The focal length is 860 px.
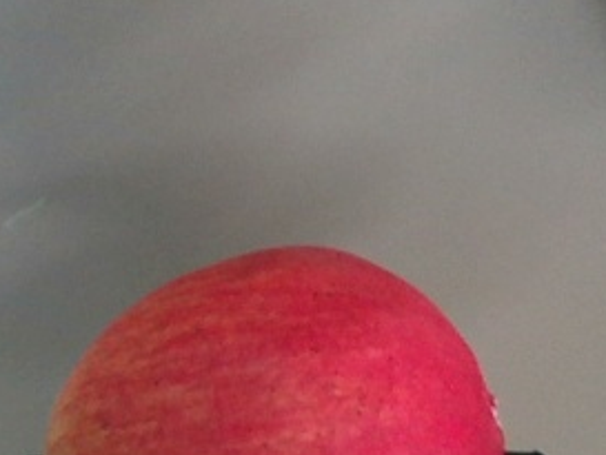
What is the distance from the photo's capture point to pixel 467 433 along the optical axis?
140 mm

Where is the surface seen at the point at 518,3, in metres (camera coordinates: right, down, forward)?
(0.070, -0.073, 0.272)

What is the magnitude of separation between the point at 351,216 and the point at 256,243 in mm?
36

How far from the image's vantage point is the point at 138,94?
285 millimetres

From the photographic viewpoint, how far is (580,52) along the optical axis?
0.28 meters

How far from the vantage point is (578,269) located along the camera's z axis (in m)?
0.33

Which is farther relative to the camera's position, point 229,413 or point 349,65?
point 349,65

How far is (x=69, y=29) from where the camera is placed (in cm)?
27.3

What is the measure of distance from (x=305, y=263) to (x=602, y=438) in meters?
0.27

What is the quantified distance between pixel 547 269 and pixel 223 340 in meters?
0.22

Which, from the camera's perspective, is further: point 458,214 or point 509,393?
point 509,393

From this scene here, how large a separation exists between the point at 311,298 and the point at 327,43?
0.15 metres

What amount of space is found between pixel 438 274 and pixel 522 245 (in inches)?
1.32

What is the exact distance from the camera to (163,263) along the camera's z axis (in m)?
0.32

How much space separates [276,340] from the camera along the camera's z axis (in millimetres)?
136

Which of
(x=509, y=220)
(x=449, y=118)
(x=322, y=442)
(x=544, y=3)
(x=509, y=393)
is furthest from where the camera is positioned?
(x=509, y=393)

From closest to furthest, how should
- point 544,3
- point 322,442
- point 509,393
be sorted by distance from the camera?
point 322,442
point 544,3
point 509,393

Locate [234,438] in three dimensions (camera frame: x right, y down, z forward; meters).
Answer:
(-0.010, 0.030, 0.127)

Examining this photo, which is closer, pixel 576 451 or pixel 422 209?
pixel 422 209

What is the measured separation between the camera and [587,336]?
346 millimetres

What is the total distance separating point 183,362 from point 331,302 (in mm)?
26

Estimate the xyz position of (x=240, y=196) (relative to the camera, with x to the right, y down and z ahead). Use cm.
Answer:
(-2.2, -1.1, 30.7)

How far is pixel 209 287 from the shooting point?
0.15 meters
